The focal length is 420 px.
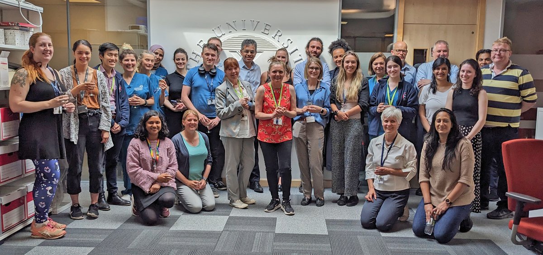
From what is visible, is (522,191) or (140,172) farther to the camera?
(140,172)

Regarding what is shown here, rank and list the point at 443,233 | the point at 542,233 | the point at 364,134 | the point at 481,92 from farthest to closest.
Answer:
the point at 364,134 > the point at 481,92 > the point at 443,233 > the point at 542,233

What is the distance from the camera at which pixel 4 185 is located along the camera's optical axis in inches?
136

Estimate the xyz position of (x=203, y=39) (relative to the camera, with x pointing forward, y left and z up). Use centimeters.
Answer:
(511, 84, 108)

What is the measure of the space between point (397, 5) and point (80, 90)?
3.76 metres

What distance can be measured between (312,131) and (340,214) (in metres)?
0.85

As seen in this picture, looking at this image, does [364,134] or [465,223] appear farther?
[364,134]

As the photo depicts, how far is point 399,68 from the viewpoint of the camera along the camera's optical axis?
164 inches

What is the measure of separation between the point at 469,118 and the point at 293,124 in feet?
5.45

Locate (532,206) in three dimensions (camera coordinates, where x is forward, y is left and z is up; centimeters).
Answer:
(286, -180, -55)

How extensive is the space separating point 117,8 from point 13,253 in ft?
10.8

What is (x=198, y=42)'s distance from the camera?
5.11 meters

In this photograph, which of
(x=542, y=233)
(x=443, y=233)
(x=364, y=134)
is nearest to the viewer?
(x=542, y=233)

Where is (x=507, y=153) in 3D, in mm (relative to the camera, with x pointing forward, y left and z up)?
(2881, -1632, -180)

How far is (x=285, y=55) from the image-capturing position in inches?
187

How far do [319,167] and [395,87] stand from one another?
1.11 metres

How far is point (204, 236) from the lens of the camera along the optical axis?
3.37 meters

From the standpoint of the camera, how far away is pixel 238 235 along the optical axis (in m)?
3.37

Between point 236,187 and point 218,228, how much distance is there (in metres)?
0.68

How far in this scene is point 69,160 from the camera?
143 inches

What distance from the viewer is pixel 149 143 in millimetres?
3736

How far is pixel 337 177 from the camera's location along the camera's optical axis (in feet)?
14.3
